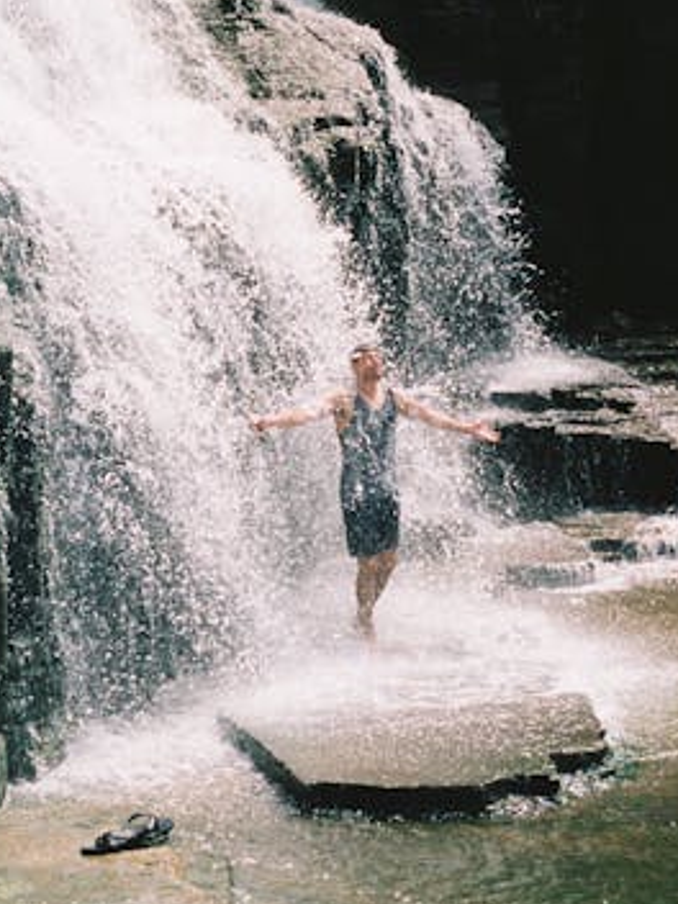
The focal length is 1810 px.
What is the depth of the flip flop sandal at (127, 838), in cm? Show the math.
Edges: (82, 846), (173, 829)
Actual size ~ 28.7 cm
Apparent size = sqrt((173 - 82)**2 + (846 - 829)**2) = 93 px
Distance = focal length * actual size / apparent size = 1810 * 28.7 / 93 = 558.6 cm
